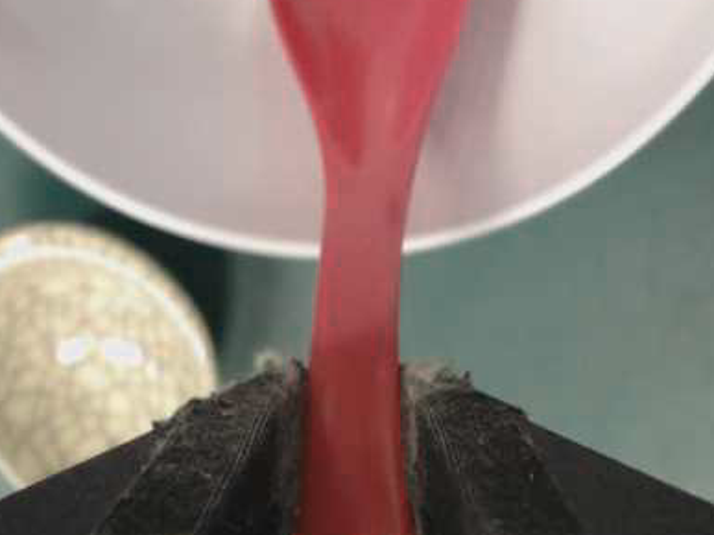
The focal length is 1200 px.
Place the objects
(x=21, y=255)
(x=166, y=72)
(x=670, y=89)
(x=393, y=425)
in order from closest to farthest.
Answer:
(x=393, y=425) → (x=670, y=89) → (x=166, y=72) → (x=21, y=255)

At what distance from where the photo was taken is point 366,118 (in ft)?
0.598

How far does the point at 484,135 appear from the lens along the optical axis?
21.5cm

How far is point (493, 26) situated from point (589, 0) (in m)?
0.020

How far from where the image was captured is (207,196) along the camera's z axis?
0.693ft

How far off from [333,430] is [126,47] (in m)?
0.096

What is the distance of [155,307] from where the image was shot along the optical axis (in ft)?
0.876

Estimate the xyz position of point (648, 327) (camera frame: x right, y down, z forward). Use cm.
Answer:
(6.9, 1.4, 28.3)

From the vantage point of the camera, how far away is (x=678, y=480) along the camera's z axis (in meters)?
0.298

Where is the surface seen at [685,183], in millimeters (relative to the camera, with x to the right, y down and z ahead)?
(73, -19, 267)

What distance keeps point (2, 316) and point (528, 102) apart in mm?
133

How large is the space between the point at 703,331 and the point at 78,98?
154 millimetres

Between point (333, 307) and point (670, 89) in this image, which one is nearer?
point (333, 307)

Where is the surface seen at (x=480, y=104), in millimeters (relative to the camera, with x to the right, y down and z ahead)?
(22, -29, 219)

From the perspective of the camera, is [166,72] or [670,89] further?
[166,72]

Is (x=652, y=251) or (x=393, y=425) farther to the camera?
(x=652, y=251)

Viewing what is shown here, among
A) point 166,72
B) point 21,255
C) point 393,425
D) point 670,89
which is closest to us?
point 393,425

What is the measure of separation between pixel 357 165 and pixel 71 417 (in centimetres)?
14.6

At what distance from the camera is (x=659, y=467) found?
29.7 centimetres

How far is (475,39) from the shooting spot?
225 mm

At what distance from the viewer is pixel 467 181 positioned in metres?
0.211

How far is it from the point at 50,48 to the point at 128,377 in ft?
0.339

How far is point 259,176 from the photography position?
0.217m
